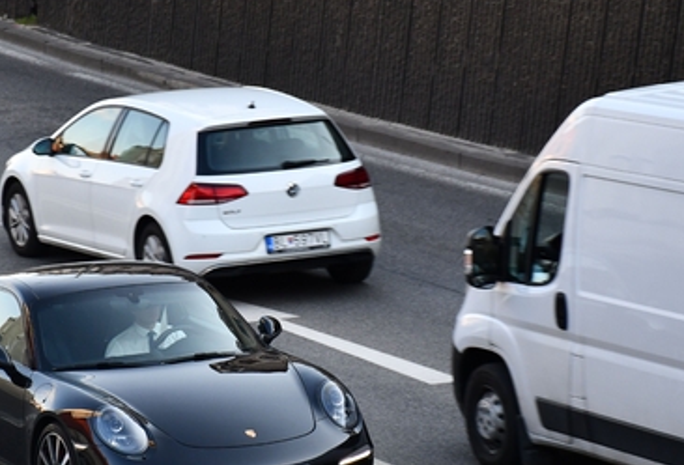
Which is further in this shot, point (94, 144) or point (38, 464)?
point (94, 144)

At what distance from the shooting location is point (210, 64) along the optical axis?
53.0 m

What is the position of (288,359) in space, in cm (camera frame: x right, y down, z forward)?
(-30, 71, 2190)

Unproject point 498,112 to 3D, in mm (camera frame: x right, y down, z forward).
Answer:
(1759, -1348, 44288)

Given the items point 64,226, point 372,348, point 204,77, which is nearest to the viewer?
point 372,348

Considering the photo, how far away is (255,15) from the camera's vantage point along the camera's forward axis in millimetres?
51044

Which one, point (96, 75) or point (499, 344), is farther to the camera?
point (96, 75)

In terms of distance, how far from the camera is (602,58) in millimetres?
41927

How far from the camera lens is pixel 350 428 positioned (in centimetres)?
2071

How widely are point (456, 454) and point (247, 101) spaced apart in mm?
9127

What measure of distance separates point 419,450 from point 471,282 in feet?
4.33

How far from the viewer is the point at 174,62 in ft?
178

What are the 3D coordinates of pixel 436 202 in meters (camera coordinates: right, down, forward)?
(0.97, -0.31, 40.30)

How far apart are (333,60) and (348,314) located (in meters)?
17.6

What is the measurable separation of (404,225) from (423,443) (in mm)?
13843

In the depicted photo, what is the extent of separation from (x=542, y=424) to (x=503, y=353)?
2.30 feet

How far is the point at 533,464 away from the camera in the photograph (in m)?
22.6

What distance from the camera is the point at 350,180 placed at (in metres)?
31.9

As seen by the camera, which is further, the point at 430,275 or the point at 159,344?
the point at 430,275

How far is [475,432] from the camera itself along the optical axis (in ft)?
76.4

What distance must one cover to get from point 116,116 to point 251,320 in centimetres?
378

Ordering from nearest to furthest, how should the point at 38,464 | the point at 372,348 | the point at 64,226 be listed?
the point at 38,464, the point at 372,348, the point at 64,226

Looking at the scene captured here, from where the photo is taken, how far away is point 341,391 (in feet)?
69.7
